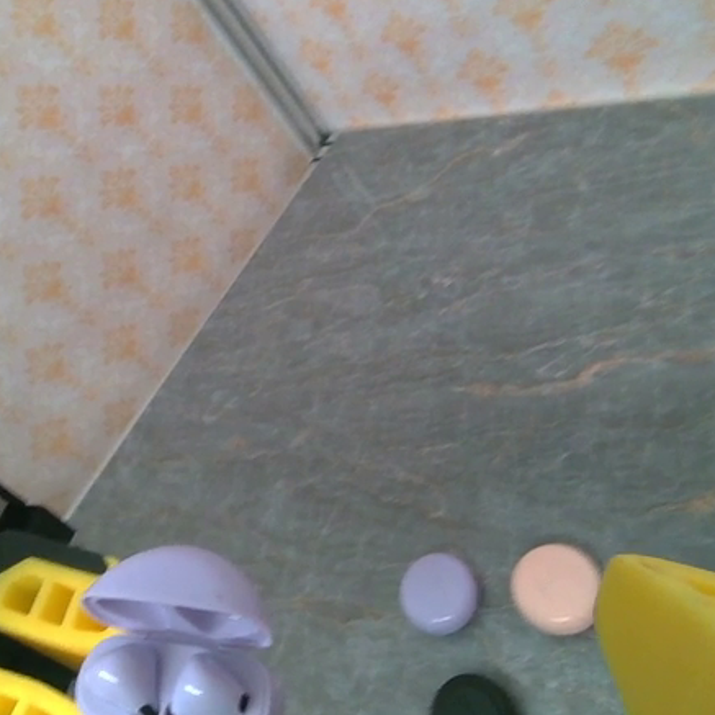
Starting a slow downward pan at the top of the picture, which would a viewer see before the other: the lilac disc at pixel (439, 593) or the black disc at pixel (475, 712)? The lilac disc.
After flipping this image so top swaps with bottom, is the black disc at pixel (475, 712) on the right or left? Right.
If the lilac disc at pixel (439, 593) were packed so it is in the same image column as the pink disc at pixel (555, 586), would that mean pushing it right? Yes.
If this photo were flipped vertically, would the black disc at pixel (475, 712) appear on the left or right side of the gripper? Right.
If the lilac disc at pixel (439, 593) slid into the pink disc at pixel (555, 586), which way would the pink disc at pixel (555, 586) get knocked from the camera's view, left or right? Right.
